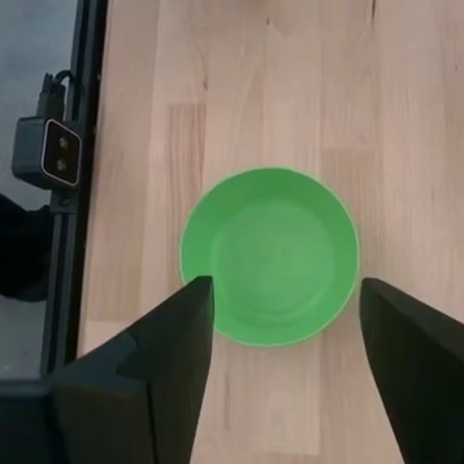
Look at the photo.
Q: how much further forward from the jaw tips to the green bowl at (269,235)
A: 209 millimetres
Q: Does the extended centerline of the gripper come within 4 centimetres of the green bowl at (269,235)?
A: no
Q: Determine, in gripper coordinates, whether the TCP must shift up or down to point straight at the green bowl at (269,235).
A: down
